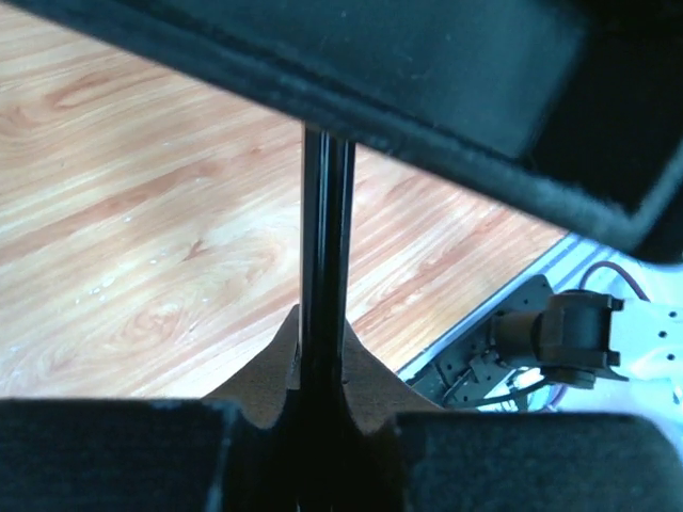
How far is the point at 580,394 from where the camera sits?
59.2 cm

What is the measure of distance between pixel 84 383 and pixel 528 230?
0.52 m

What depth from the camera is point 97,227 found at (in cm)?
36.1

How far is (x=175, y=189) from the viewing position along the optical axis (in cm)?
39.5

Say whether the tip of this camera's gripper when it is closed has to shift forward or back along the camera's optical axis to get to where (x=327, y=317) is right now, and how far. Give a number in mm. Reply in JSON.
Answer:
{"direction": "back", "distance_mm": 53}

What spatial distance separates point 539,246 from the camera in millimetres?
601

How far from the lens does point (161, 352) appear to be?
372 millimetres

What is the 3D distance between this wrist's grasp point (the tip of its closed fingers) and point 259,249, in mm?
284

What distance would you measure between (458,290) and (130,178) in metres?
0.36

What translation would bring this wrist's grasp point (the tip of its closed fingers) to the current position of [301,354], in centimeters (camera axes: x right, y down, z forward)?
(-0.1, 0.3, -4.8)

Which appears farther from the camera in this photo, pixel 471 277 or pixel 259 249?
pixel 471 277

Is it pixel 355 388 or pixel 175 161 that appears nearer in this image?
pixel 355 388

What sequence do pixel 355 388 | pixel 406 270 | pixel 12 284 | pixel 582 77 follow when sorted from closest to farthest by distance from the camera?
pixel 582 77 → pixel 355 388 → pixel 12 284 → pixel 406 270

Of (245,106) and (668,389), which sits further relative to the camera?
(668,389)

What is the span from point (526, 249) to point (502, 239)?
0.04m

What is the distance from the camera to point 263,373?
0.09 metres

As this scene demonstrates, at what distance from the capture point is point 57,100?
1.177ft

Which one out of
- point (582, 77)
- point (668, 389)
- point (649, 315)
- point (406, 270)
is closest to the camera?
point (582, 77)

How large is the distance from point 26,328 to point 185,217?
147 millimetres

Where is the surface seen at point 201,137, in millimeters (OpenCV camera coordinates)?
(-127, -107, 411)

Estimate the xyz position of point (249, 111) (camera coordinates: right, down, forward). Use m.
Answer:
(-0.088, -0.137, 0.436)

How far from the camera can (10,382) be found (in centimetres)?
32.1

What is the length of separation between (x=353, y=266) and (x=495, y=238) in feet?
0.67

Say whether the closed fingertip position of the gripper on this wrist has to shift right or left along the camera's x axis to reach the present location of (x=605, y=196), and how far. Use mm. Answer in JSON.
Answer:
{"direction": "right", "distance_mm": 34}

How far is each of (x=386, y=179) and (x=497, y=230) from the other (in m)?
0.17

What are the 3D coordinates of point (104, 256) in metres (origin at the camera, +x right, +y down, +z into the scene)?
(-0.191, 0.000, 0.361)

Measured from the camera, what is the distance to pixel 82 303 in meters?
0.35
